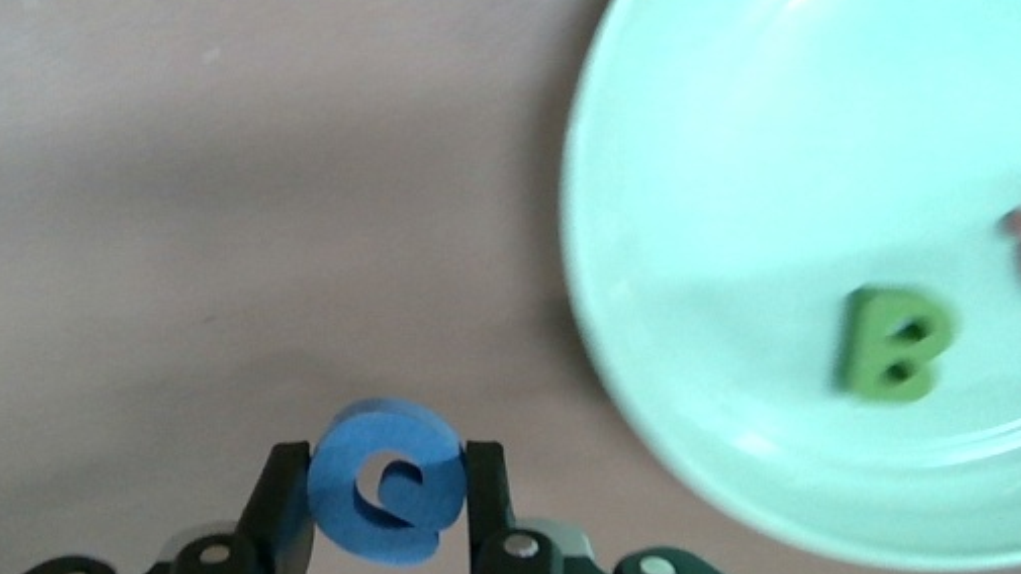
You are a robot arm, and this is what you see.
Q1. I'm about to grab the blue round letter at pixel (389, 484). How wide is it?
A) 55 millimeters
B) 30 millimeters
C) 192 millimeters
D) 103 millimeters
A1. B

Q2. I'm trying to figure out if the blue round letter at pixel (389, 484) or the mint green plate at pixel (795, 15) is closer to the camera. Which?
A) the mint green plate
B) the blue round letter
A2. B

